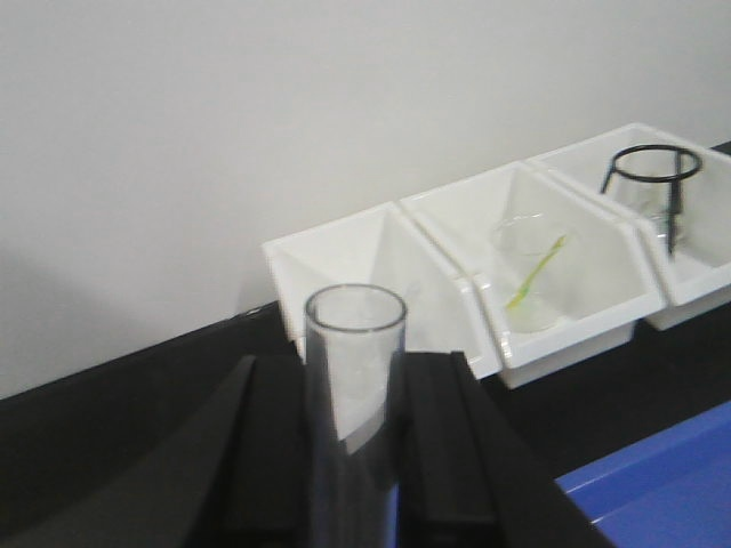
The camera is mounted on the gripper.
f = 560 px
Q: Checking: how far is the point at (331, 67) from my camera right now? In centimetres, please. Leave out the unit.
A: 59.9
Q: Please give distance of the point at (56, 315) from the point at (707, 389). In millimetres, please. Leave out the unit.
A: 654
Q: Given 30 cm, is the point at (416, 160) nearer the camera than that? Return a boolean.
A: false
